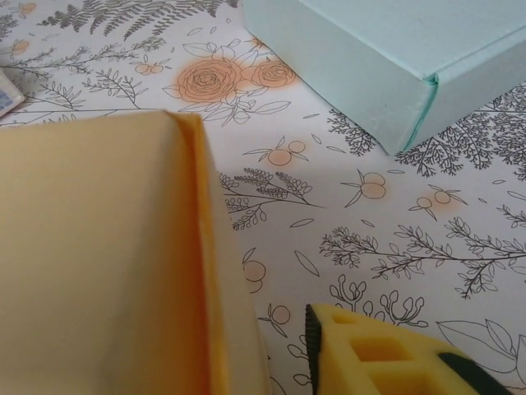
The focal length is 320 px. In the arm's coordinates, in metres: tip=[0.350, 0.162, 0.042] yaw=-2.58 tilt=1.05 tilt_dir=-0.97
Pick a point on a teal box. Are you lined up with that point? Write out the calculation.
Teal box: pixel (406, 66)
Where the gripper would land if lowered straight down: (275, 339)
Gap right in the image ~ 0.059 m
Gap up in the image ~ 0.092 m
Image right, in the arm's axes = (cos(yaw), sin(yaw)) = (cos(-2.58), sin(-2.58)) = (-0.846, -0.533)
Image up, in the arm's axes = (-sin(yaw), cos(yaw)) = (0.533, -0.846)
Move = gap right * image right + gap up * image up = 0.059 * (-0.846, -0.533) + 0.092 * (0.533, -0.846) = (-0.001, -0.109) m
Goal = tip + move = (0.350, 0.162) + (-0.001, -0.109) = (0.349, 0.053) m
Length of the move = sqrt((-0.001)**2 + (-0.109)**2) = 0.109 m
Lined up (within 0.02 m)? 0.109 >= 0.02, so no
